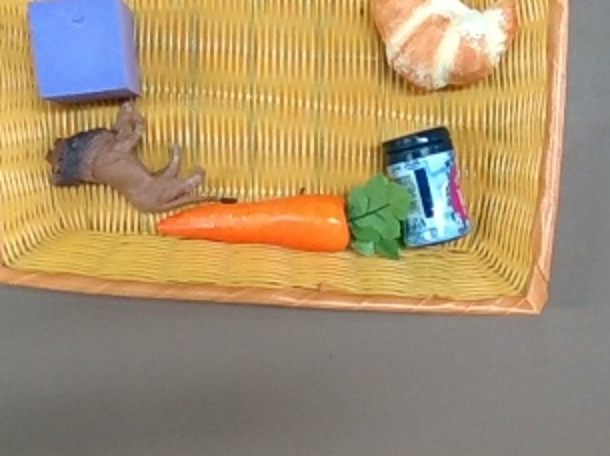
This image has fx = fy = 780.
Tell me the distance from the viewpoint to the surface at column 531, row 9. A rough figure will do. Tell me briefly. Answer: From the lens, the surface at column 531, row 9 is about 0.53 metres away.
Tell me the distance from the viewpoint to the surface at column 299, row 413. A rough figure will do. Tell me briefly. Answer: From the lens, the surface at column 299, row 413 is about 0.60 metres away.
Tell me the distance from the viewpoint to the surface at column 287, row 295. A rough figure will do. Tell me briefly. Answer: From the lens, the surface at column 287, row 295 is about 0.54 metres away.
